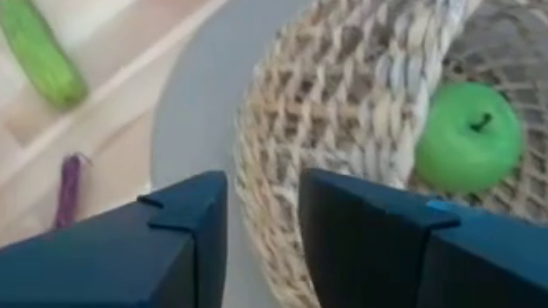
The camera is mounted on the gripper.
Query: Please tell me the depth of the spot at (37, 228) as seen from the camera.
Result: 429 mm
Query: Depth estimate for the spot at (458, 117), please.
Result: 382 mm
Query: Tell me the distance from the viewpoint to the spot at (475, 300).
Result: 59 mm
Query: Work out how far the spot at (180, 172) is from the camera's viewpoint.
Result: 444 mm
